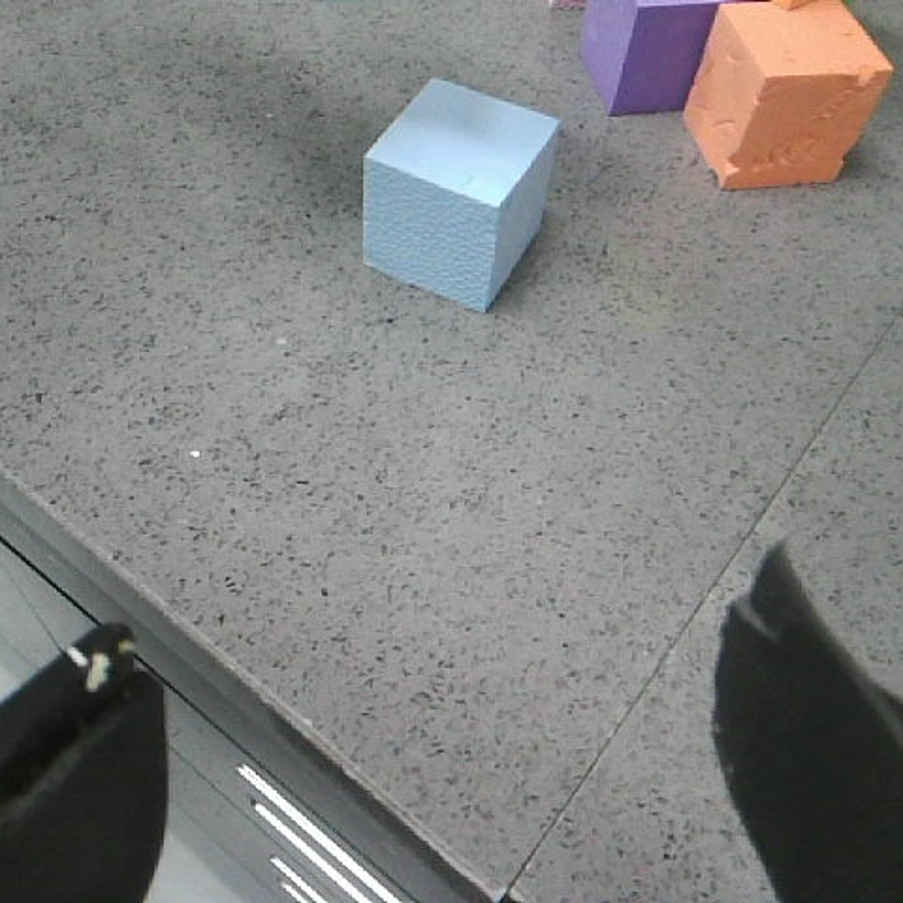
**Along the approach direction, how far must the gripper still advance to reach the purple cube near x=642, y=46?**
0.393 meters

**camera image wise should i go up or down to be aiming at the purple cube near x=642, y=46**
Up

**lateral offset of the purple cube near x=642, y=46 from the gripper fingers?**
Right 0.105 meters

